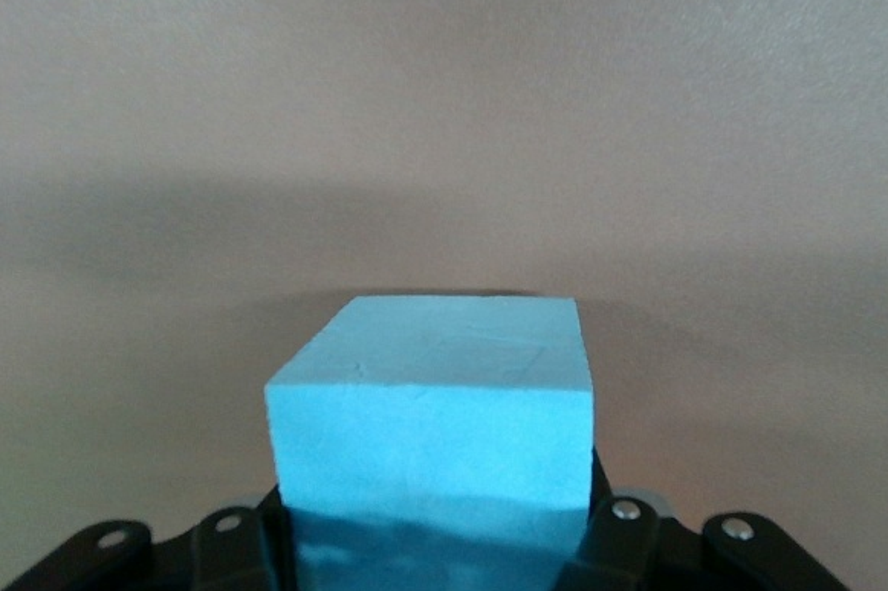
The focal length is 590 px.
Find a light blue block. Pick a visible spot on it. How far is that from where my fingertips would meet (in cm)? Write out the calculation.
Where the fingertips would meet: at (453, 449), depth ≈ 16.4 cm
Light blue block: at (433, 416), depth ≈ 10.8 cm
Ahead = object depth - fingertip depth = 10.8 - 16.4 = -5.6 cm
Right of the fingertips ≈ 0.0 cm
Down from the fingertips ≈ -2.7 cm
Distance = √(ahead² + right² + down²) = √((-5.6)² + 0.0² + (-2.7)²) = 6.2 cm
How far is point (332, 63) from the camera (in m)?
0.175
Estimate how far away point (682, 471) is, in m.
0.193
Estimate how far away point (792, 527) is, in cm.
19.4
